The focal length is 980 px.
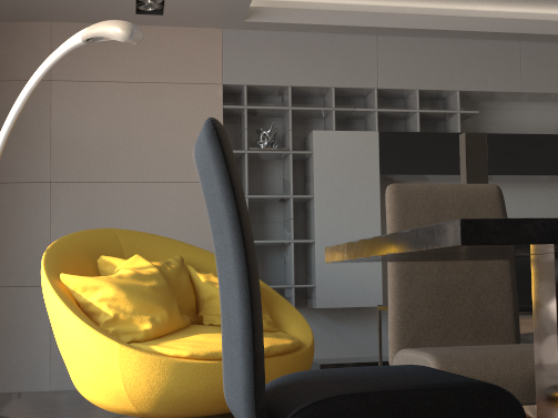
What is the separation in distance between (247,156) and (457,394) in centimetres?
556

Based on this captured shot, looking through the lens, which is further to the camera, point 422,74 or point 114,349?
point 422,74

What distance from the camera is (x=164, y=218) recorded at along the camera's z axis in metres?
6.86

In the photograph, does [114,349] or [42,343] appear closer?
[114,349]

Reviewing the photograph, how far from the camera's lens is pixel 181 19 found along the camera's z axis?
679cm

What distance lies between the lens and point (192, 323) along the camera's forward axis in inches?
209

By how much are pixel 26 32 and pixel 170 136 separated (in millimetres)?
1189

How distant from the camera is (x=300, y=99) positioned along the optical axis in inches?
293

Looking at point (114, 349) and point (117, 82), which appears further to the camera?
point (117, 82)

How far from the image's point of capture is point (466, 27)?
7068mm

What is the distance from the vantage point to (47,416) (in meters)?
5.35

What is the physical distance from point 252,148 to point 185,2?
45.3 inches

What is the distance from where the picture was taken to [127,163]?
270 inches

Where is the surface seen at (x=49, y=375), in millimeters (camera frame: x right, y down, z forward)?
(-1511, 1103, 6668)

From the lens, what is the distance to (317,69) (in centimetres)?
710

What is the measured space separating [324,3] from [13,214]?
2.61 m

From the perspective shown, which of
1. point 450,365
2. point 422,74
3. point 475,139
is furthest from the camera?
point 422,74

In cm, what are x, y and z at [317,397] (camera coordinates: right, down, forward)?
(7, 32, 167)

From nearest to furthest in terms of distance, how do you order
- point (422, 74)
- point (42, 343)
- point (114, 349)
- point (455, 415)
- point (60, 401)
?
point (455, 415) < point (114, 349) < point (60, 401) < point (42, 343) < point (422, 74)

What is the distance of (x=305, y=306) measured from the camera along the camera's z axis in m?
7.31

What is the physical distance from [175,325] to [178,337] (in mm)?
98

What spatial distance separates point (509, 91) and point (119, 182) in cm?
299

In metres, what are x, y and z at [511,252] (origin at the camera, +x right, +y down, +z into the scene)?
(0.44, 0.08, 1.80)
